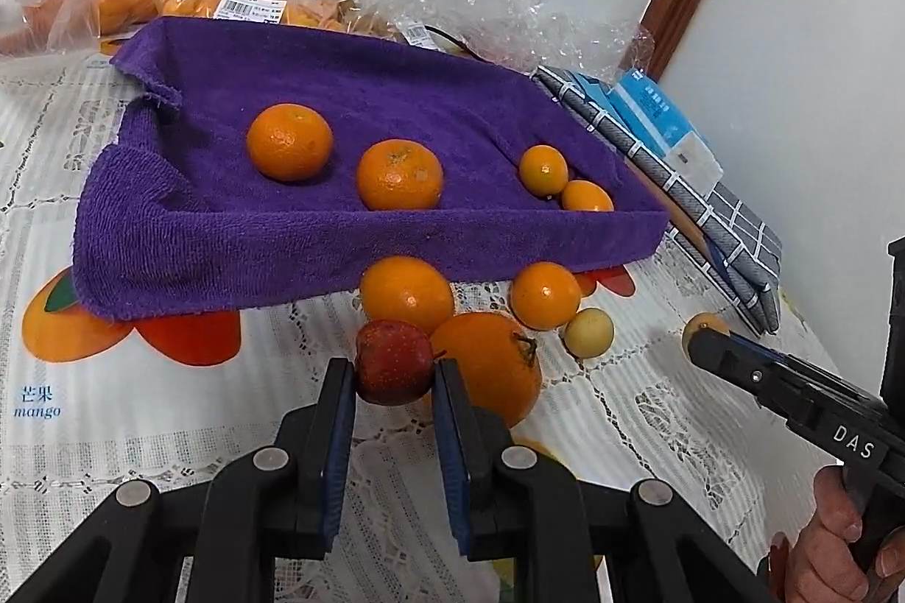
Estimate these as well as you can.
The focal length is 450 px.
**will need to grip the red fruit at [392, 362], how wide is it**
It measures about 1.9 cm.

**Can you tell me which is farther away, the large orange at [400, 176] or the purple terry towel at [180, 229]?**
The more distant is the large orange.

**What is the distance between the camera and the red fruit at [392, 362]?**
It's about 10.8 cm away.

